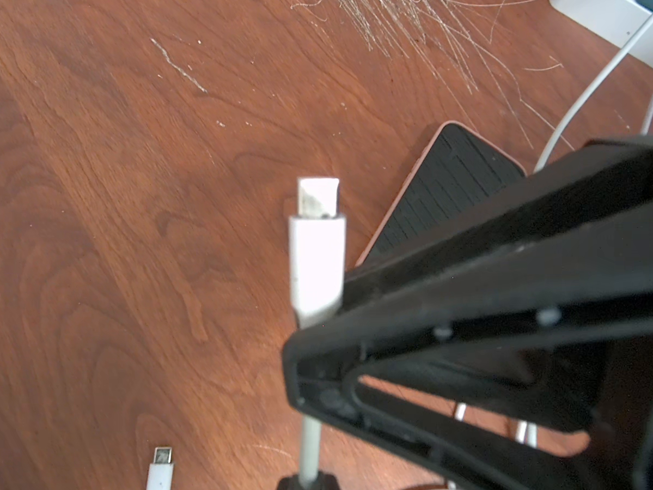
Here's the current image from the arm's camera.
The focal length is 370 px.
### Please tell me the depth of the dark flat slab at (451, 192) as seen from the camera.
about 26.6 centimeters

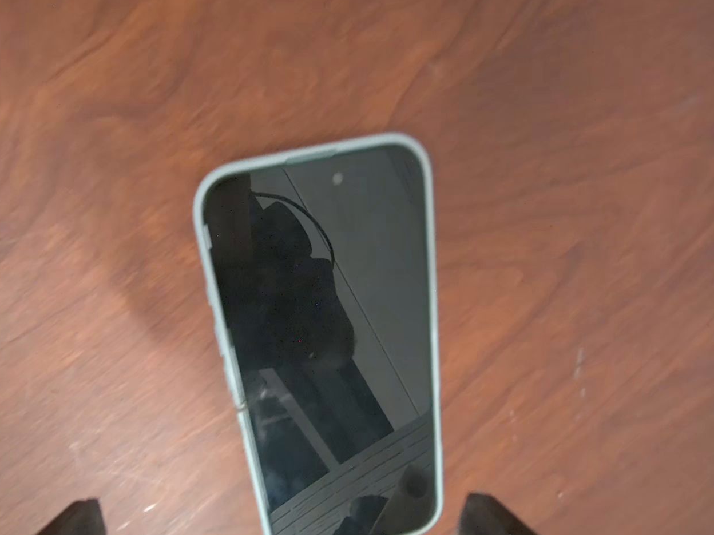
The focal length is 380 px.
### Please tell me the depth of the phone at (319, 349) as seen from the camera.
about 13.4 centimeters

